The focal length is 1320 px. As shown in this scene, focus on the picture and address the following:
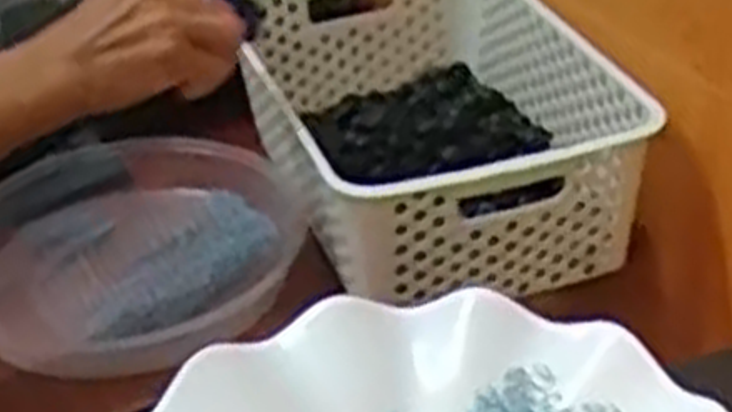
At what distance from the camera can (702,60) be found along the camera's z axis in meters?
0.783

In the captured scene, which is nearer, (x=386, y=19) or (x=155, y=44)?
(x=155, y=44)

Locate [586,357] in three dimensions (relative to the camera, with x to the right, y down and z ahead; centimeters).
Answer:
(7.0, 4.8, 42.3)

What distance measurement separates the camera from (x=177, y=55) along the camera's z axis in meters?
0.751

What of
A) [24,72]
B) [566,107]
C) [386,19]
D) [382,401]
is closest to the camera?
[382,401]

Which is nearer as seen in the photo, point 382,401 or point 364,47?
point 382,401

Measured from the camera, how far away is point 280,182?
2.955 ft

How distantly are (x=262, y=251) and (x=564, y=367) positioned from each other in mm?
470

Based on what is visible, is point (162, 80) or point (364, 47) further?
point (364, 47)

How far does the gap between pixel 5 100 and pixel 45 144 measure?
188mm

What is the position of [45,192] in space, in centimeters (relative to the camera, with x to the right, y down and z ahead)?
(-23.0, -1.0, 94.8)

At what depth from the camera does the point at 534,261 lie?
806 mm

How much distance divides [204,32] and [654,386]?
1.388ft

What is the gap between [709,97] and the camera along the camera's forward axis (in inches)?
30.98

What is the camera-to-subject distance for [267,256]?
86.7cm

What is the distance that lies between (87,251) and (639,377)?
575 millimetres

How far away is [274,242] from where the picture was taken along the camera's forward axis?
0.871 metres

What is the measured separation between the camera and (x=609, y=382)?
1.349 ft

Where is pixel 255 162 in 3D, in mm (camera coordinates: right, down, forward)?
(-83, -33, 1000)

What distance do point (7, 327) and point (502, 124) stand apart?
36.2cm

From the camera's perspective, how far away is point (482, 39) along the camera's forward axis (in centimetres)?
101.3

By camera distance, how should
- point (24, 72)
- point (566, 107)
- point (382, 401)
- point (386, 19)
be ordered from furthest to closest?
point (386, 19) → point (566, 107) → point (24, 72) → point (382, 401)

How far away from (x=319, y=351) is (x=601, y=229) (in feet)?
1.330
